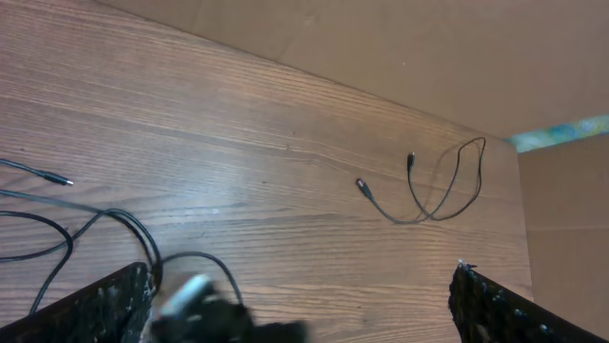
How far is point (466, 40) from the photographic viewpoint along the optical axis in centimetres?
47.6

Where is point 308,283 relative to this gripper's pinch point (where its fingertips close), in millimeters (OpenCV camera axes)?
(6, 147, 408)

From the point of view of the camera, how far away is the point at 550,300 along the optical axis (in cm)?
75.0

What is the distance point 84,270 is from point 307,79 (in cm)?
45.1

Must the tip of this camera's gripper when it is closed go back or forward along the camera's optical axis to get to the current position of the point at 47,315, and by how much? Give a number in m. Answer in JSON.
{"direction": "back", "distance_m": 0.034}

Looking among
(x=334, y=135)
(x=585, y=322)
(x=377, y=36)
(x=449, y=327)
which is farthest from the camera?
(x=585, y=322)

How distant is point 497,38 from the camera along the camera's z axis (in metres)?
0.47

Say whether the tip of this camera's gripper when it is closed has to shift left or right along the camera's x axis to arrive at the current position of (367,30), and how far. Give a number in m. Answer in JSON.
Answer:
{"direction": "right", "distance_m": 0.096}

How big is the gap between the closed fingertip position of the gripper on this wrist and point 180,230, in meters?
0.38

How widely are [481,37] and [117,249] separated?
23.50 inches

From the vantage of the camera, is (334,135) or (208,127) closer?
(208,127)

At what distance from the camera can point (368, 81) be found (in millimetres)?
601

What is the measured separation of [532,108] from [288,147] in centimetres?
54.8

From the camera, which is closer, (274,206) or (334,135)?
(274,206)

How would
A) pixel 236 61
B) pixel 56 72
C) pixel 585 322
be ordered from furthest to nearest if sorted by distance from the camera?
pixel 585 322 > pixel 236 61 > pixel 56 72

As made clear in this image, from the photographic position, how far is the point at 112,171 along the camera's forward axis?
0.40 metres

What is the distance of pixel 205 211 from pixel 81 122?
196 mm

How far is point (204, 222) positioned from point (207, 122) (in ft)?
0.50

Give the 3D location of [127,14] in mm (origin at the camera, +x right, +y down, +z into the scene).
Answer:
(-262, -231, 450)

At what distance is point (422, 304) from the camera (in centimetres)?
60.6

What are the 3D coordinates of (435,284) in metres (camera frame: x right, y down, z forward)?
(0.267, 0.230, 0.632)

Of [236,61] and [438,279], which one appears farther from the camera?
[438,279]

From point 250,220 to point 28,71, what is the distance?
0.34 m

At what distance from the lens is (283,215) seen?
504 mm

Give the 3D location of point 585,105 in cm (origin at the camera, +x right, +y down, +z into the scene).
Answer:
(58.7, -14.0, 64.1)

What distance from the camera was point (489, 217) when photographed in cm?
75.8

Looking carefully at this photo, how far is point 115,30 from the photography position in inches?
17.27
